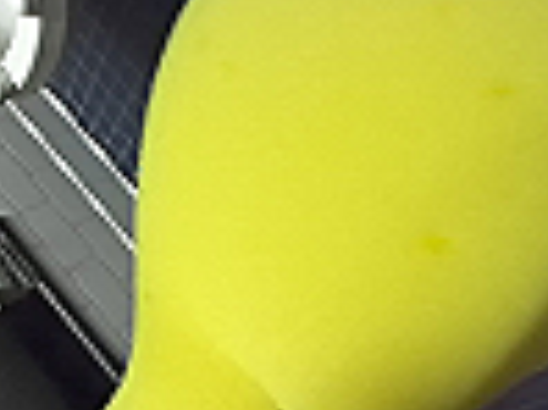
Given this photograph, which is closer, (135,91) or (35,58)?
(35,58)

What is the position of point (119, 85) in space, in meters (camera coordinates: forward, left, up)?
(1.041, 0.339, 0.260)

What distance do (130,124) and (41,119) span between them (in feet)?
0.83

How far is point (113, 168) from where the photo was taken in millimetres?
1166

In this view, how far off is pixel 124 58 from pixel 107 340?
0.58 m

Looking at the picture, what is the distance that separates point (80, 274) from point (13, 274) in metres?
0.12

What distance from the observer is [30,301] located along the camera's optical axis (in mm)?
885

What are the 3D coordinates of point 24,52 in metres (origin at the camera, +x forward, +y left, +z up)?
(0.551, 0.292, 0.179)

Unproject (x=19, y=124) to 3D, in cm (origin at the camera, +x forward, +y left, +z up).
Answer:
(110.9, 60.1, 19.0)

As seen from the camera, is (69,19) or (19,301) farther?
(19,301)

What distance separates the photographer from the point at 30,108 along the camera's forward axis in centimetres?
115.5

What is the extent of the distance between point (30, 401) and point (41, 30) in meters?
0.61

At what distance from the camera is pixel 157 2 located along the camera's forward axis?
2.952ft

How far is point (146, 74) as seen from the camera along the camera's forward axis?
3.247 feet

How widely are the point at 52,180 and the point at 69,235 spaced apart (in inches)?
5.88

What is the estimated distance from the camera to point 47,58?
0.56 meters

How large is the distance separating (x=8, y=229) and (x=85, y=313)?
23.2 cm

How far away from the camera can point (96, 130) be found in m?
1.14

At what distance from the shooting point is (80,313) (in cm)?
91.5

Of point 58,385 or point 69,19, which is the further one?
point 58,385

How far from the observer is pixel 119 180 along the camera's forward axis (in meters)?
1.16
